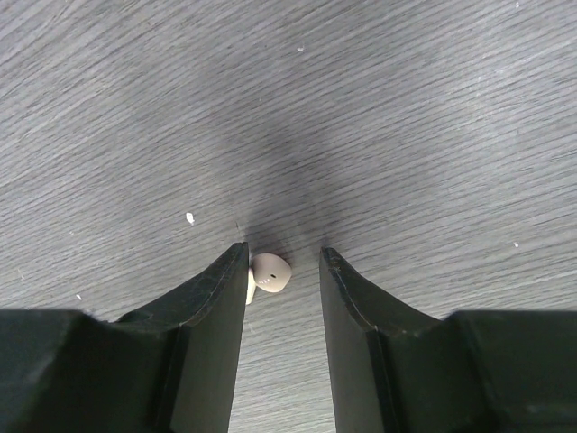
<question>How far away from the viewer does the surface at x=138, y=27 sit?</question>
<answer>12.9 centimetres.</answer>
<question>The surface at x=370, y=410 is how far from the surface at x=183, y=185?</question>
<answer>11.3 centimetres.</answer>
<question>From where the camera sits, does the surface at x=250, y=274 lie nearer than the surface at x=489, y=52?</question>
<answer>No.</answer>
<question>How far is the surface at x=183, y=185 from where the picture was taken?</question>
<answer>14.9 centimetres.</answer>
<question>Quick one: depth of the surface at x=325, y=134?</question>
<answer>13.4 centimetres.</answer>
